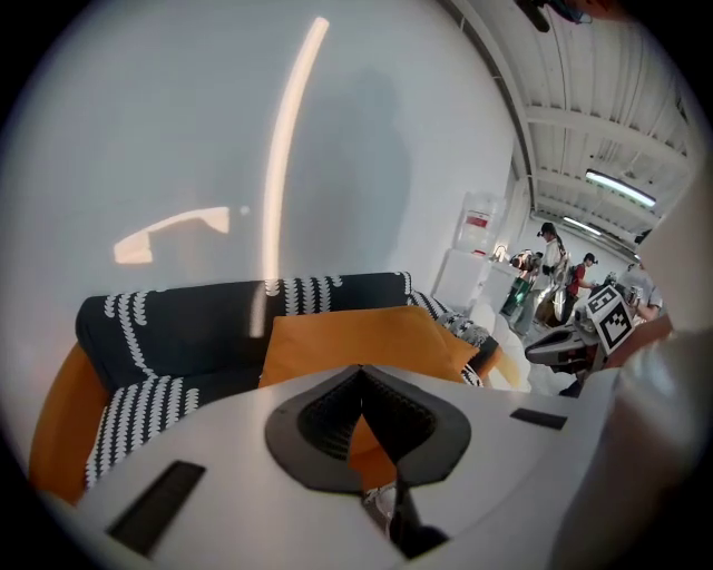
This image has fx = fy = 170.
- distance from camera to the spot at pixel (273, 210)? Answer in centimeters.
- It's 49.9 cm away.
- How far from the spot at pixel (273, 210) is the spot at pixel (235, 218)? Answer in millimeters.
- roughly 124 mm
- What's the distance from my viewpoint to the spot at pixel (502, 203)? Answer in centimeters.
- 92.9 cm, roughly.
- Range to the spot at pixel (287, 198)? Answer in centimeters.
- Maybe 50.6 cm.
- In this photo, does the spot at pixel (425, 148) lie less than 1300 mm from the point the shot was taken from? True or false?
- true
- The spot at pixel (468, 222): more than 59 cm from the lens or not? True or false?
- true
